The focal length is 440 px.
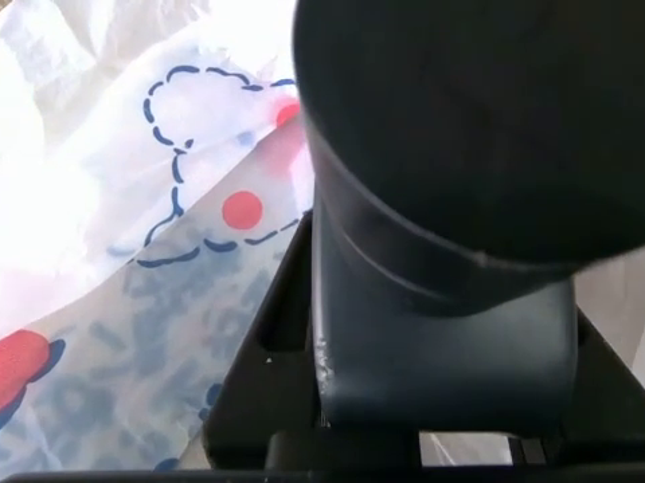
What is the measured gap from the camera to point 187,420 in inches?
5.57

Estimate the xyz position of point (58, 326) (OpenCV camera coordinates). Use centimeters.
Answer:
(-7.7, 2.5, 13.5)

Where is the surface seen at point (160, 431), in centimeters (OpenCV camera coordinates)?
(-5.0, 5.9, 14.0)

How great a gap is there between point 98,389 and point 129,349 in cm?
1.4

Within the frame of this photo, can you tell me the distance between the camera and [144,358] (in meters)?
0.142

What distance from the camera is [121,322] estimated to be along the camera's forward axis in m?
0.141

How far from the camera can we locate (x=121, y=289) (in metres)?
0.141

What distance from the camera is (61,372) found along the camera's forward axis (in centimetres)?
13.5

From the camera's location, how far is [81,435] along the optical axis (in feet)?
0.444

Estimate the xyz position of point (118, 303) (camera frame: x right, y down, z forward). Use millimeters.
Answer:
(-62, 19, 141)

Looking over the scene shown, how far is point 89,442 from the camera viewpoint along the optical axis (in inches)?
5.35

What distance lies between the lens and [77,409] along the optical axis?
136mm

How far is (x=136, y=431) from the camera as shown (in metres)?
0.139
